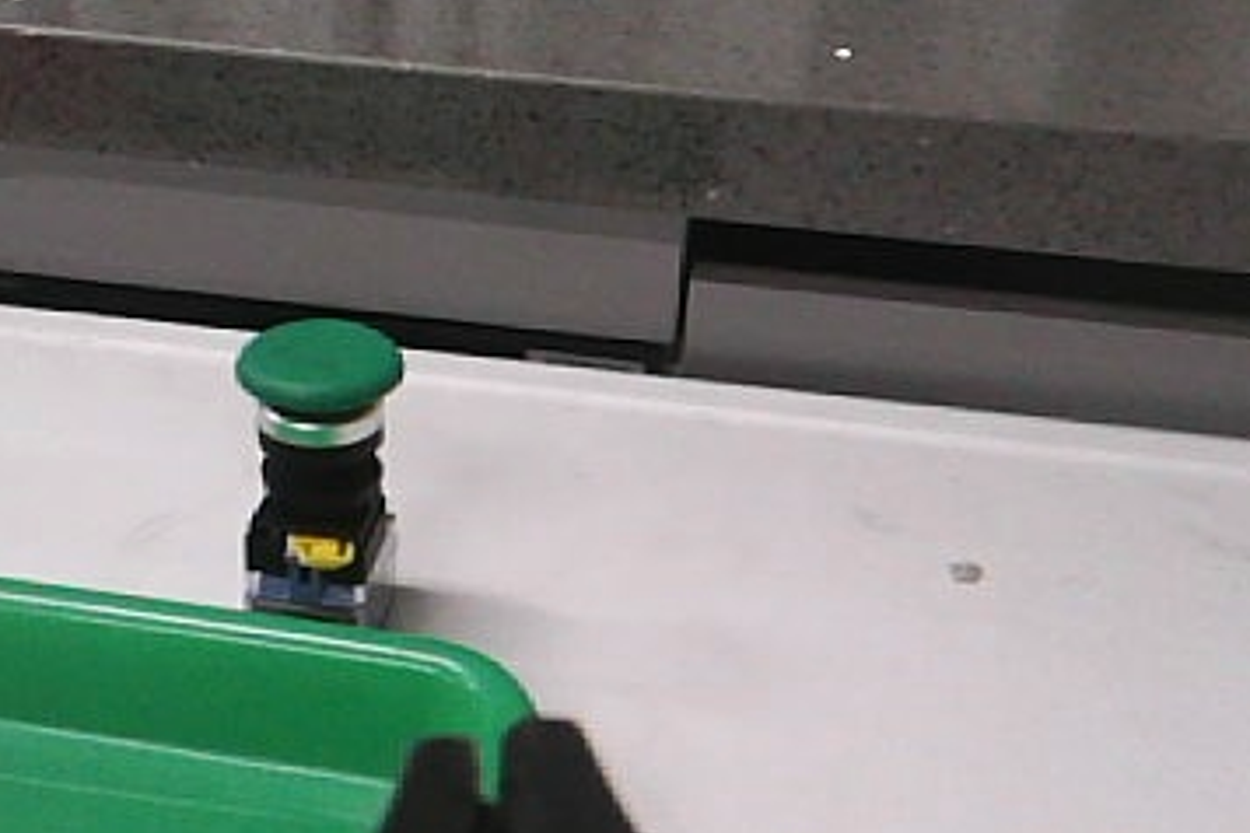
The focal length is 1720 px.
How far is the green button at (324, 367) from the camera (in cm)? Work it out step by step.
Actual span ≈ 3.7 cm
Edge pixels: (236, 367), (400, 367)
Span in the image = 400 - 236 = 164 px
Depth = focal length · actual span / span in the image = 1720 · 3.7 / 164 = 38.8 cm
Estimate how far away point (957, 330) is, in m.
0.53
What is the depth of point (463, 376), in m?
0.55
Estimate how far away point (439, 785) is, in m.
0.10
